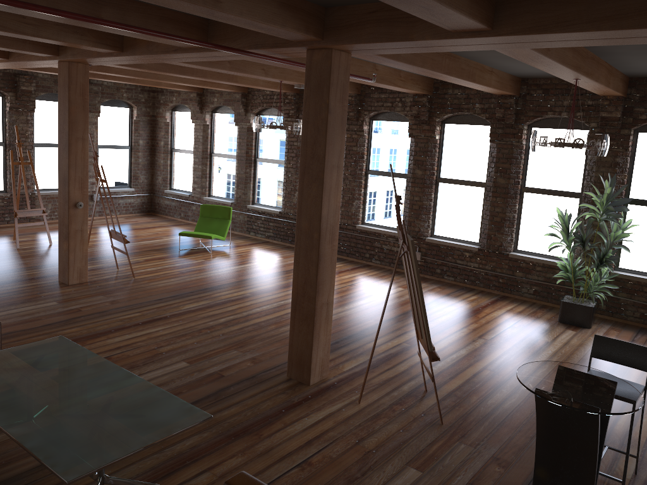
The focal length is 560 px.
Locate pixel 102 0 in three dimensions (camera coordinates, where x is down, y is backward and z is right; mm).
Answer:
(-1797, -4648, -1839)

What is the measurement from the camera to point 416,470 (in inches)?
159

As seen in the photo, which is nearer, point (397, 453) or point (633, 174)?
point (397, 453)

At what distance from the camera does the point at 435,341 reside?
665 cm

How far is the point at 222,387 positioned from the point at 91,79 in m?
9.94

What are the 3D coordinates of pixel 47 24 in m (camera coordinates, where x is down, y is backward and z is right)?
(-1.98, -5.75, -2.83)

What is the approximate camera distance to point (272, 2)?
4.17 m

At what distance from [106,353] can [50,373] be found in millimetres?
1814

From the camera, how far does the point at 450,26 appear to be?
3.79 m

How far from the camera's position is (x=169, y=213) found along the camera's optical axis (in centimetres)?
1411

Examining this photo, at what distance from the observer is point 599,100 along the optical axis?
7864 mm

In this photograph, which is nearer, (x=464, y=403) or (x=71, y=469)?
(x=71, y=469)

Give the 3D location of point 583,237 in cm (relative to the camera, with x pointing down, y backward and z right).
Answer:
(28, -731, 339)

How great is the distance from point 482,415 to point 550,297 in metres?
4.17

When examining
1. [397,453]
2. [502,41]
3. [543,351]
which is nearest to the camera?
[502,41]

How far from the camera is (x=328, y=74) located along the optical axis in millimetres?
4846

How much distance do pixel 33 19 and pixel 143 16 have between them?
149 cm

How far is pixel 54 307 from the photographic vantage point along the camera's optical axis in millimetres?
6959

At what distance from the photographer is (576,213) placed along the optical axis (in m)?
8.36

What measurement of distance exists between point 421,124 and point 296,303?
208 inches

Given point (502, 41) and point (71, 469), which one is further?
point (502, 41)

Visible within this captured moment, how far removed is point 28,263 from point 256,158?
511 cm

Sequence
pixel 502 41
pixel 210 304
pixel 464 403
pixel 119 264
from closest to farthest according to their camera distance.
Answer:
pixel 502 41
pixel 464 403
pixel 210 304
pixel 119 264
